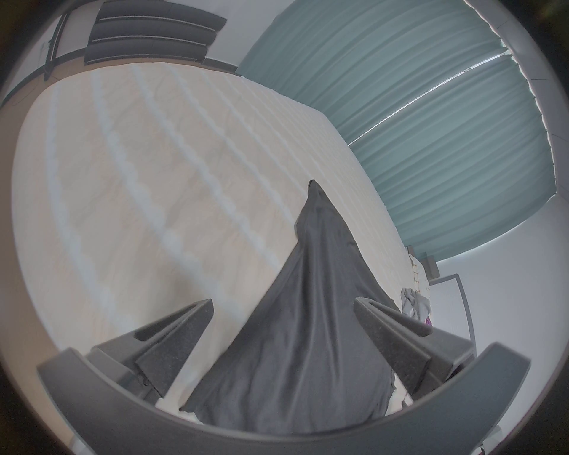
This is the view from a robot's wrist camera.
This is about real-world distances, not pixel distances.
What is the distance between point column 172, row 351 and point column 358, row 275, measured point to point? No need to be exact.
Around 13 inches.
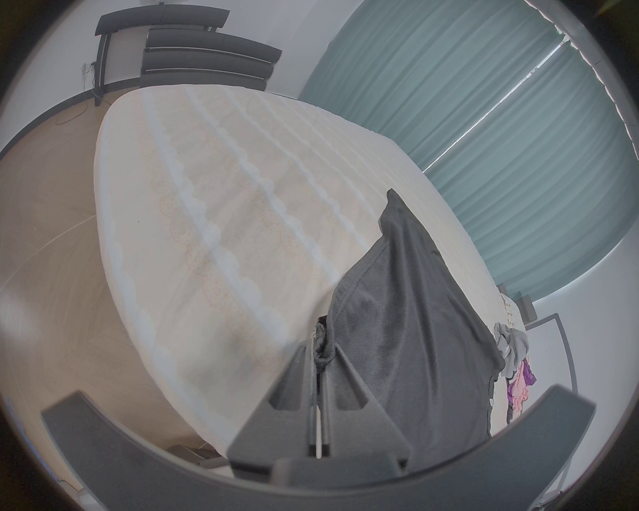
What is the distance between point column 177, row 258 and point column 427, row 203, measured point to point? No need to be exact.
Around 27 inches.
